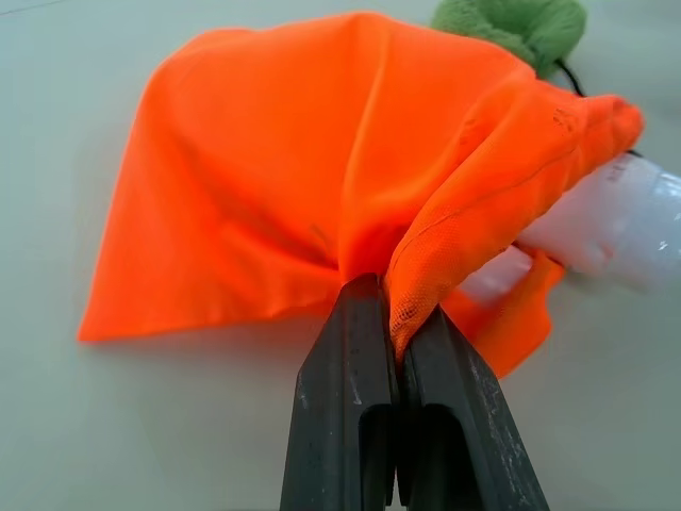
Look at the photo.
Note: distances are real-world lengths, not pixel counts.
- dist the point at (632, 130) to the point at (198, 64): 122 mm
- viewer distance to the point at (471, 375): 63 mm
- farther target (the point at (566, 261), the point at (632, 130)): The point at (566, 261)
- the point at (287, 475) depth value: 53 mm
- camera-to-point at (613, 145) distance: 98 mm
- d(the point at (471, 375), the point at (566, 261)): 81 mm
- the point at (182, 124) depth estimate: 123 mm
